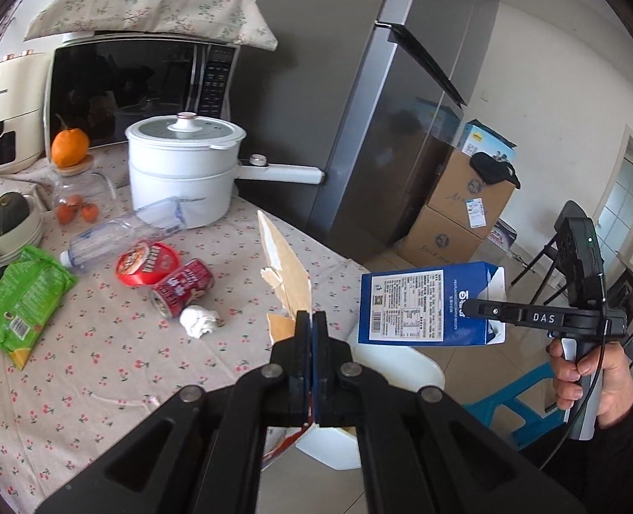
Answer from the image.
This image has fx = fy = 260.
Question: Given 0.1m, is the spot at pixel x=203, y=376 nearer the camera than that? Return a boolean.
Answer: false

Question: Now find how far the red can at x=182, y=292 is from the grey fridge at x=385, y=115. Answer in m.
Answer: Estimated: 0.554m.

Question: How much larger is the depth of the grey fridge at x=385, y=115 than that of the crumpled tissue at x=199, y=320? Answer in m.
Answer: Roughly 0.240m farther from the camera.

Question: What's the range from the camera to the red lid at x=148, y=262? Answer in m.
Answer: Close to 0.318m.

Question: distance from camera to the white pot at x=182, y=171? Answer in m.
Answer: It's 0.356m away.

